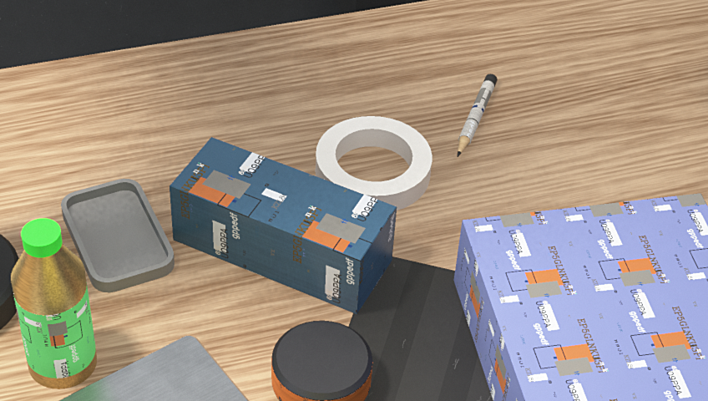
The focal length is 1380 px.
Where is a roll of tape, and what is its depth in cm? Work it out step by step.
Position in the image: (381, 138)
Opposite edges: (324, 134), (429, 178)
Size in the image = √((429 − 324)² + (178 − 134)²) = 114 px
True size ≈ 11.7 cm
Distance from the camera = focal length × true size / size in the image = 1380 × 11.7 / 114 = 141.6 cm
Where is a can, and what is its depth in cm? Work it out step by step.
Position in the image: (321, 363)
Opposite edges: (271, 360), (371, 360)
Size in the image = 371 − 271 = 100 px
True size ≈ 8.4 cm
Distance from the camera = focal length × true size / size in the image = 1380 × 8.4 / 100 = 115.9 cm
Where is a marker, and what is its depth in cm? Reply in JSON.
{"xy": [477, 112], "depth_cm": 142.2}
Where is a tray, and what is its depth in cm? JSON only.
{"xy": [117, 235], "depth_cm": 129.1}
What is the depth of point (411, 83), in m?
1.471
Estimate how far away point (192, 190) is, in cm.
123.7
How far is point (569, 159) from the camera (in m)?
1.396
